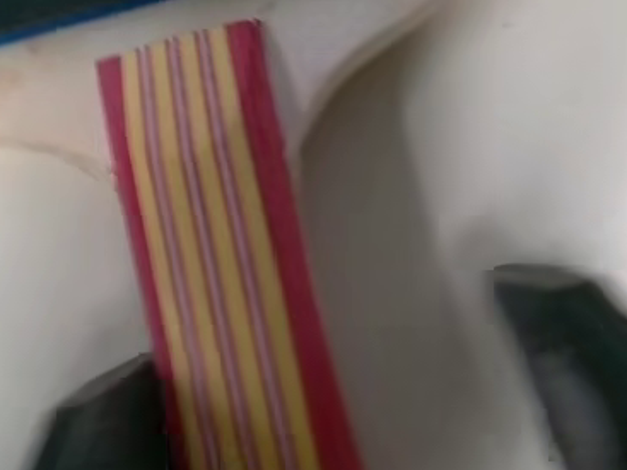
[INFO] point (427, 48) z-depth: 4.4 inches
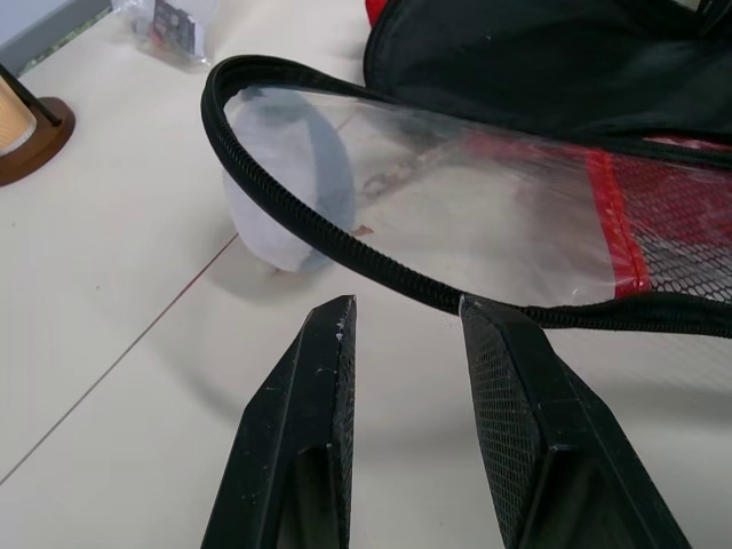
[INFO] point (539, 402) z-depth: 2.5 inches
